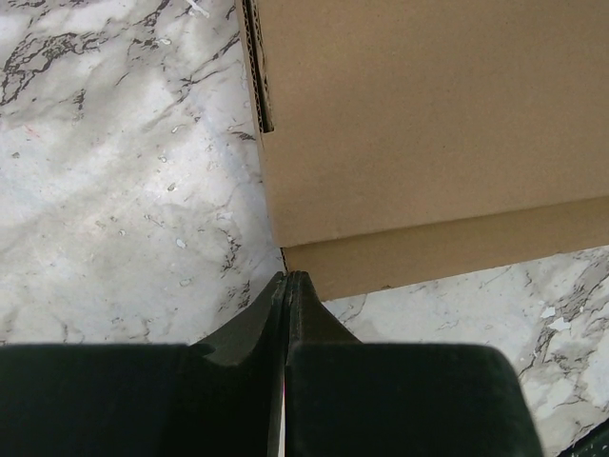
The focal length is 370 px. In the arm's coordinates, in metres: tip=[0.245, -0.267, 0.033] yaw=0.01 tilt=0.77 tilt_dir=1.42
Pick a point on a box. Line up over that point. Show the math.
Box: at (432, 132)
Spot straight below the gripper: (285, 269)
Gap right in the image ≈ 0.053 m
Gap up in the image ≈ 0.056 m
Image right, in the arm's axes = (cos(yaw), sin(yaw)) = (cos(0.01), sin(0.01)) = (1.000, 0.010)
Image up, in the arm's axes = (-sin(yaw), cos(yaw)) = (-0.010, 1.000)
Move = gap right * image right + gap up * image up = 0.053 * (1.000, 0.010) + 0.056 * (-0.010, 1.000) = (0.052, 0.057) m
Goal = tip + move = (0.245, -0.267) + (0.052, 0.057) = (0.297, -0.210) m
Distance to move = sqrt(0.052^2 + 0.057^2) = 0.077 m
Already lined up (within 0.02 m)? 0.077 >= 0.02, so no
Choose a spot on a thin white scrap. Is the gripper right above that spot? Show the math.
Thin white scrap: at (559, 324)
Spot straight below the gripper: (285, 269)
Gap right in the image ≈ 0.148 m
Gap up in the image ≈ -0.036 m
Image right, in the arm's axes = (cos(yaw), sin(yaw)) = (cos(0.01), sin(0.01)) = (1.000, 0.010)
Image up, in the arm's axes = (-sin(yaw), cos(yaw)) = (-0.010, 1.000)
Move = gap right * image right + gap up * image up = 0.148 * (1.000, 0.010) + (-0.036) * (-0.010, 1.000) = (0.148, -0.035) m
Goal = tip + move = (0.245, -0.267) + (0.148, -0.035) = (0.393, -0.302) m
Distance to move = sqrt(0.148^2 + (-0.035)^2) = 0.152 m
Lined up (within 0.02 m)? 0.152 >= 0.02, so no
